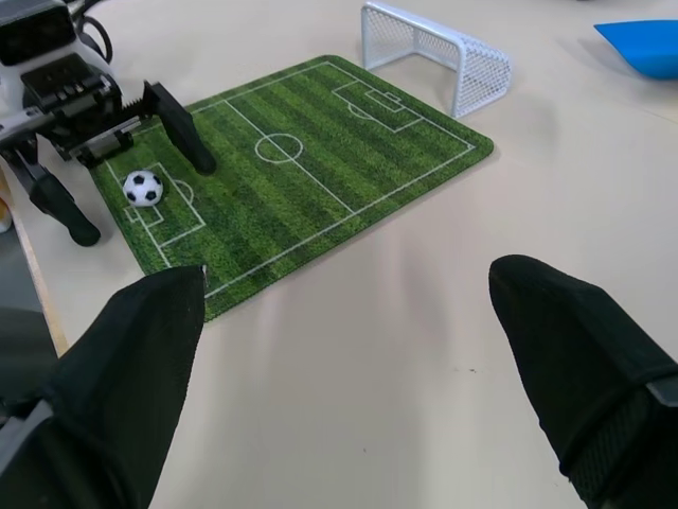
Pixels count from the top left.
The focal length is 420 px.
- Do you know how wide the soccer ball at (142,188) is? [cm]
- 2.3 centimetres
